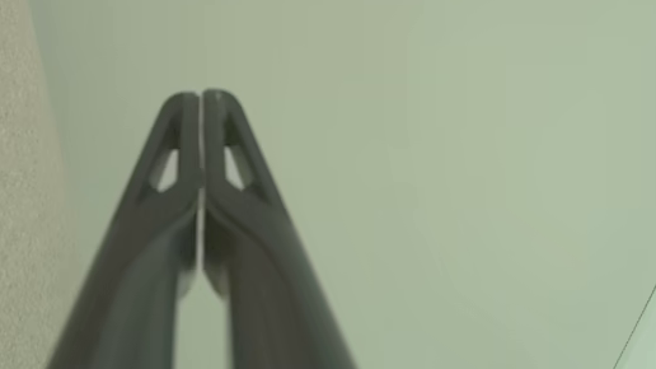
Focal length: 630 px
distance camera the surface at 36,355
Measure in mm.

407 millimetres or so.

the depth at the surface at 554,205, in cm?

I'd say 101.3 centimetres.

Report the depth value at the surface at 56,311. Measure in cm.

The surface at 56,311 sits about 45.2 centimetres away.

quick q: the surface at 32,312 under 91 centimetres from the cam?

yes

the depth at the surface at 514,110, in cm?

Somewhere near 89.4 centimetres.

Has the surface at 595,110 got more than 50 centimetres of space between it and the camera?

yes

